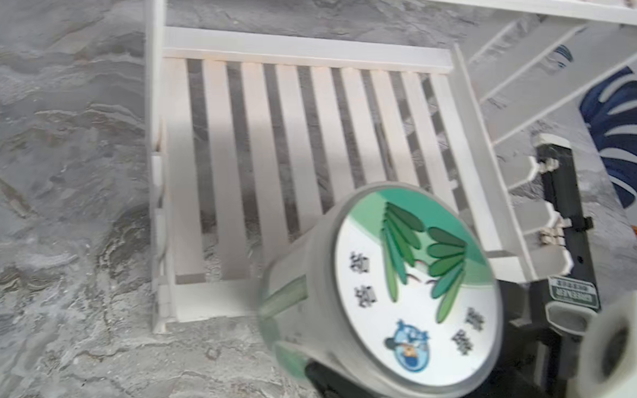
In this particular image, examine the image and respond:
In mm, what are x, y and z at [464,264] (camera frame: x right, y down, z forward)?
(62, 28, 180)

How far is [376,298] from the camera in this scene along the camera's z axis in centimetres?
15.3

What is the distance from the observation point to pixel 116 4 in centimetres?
42.0

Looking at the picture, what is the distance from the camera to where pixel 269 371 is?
0.35m

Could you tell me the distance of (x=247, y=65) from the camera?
30.4cm

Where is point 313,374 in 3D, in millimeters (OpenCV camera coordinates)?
(-4, 84, 185)

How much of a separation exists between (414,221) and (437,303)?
3.4cm

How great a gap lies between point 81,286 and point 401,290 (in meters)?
0.29

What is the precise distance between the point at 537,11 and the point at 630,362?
13.8cm

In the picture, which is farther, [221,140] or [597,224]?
[597,224]

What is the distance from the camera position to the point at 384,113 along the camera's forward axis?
33.9cm

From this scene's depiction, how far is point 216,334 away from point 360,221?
237 millimetres

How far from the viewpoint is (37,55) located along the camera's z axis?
356 millimetres

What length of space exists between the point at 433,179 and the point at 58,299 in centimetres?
34.6

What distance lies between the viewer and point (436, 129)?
0.37 m

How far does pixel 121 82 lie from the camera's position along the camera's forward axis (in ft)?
1.27

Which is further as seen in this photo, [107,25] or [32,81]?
[107,25]

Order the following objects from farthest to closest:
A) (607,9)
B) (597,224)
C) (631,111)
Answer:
1. (631,111)
2. (597,224)
3. (607,9)

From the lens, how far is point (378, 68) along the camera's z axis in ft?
1.16

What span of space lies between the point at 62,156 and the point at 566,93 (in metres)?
0.43

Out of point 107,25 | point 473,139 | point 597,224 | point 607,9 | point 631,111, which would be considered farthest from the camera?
point 631,111

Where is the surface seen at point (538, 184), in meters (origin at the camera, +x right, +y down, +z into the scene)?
(0.301, -0.015, 0.605)

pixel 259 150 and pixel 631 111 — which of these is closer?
pixel 259 150
